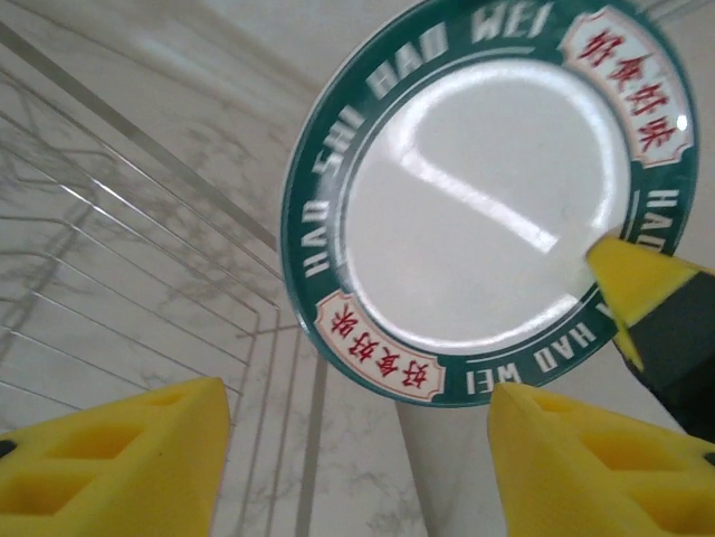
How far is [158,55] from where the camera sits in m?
0.47

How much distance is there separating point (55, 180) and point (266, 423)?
0.985 ft

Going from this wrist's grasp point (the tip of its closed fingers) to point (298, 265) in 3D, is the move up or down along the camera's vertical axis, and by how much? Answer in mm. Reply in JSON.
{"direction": "up", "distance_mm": 30}

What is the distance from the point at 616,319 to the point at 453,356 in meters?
0.08

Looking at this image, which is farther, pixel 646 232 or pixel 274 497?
pixel 274 497

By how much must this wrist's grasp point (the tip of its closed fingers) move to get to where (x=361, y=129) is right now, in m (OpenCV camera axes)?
(0.001, -0.079, 0.062)

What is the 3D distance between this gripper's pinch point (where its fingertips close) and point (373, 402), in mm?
574

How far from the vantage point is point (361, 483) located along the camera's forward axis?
1.840ft

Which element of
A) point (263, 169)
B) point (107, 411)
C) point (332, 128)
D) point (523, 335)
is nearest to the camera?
point (107, 411)

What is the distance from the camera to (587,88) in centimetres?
17.2

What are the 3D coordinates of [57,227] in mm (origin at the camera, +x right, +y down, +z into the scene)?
(-239, -31, 346)

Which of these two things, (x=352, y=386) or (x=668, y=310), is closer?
(x=668, y=310)

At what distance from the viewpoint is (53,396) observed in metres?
0.31

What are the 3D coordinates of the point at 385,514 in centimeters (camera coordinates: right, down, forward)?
(4.0, 33.2, 58.3)

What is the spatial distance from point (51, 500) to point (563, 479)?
0.236 ft

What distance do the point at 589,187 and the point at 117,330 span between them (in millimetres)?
355

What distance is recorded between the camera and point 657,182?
0.19 meters

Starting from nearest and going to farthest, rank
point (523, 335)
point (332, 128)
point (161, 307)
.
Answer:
point (332, 128) → point (523, 335) → point (161, 307)

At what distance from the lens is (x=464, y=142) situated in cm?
17.3

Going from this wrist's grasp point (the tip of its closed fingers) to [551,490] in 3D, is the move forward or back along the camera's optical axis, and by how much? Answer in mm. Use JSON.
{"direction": "back", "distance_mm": 30}

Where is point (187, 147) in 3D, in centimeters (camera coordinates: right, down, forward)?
(-19.1, -13.5, 49.2)

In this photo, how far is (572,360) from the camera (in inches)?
8.38

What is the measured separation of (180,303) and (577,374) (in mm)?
522

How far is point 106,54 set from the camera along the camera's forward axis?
437 millimetres

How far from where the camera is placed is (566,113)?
177 millimetres

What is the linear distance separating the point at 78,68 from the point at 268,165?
250 mm
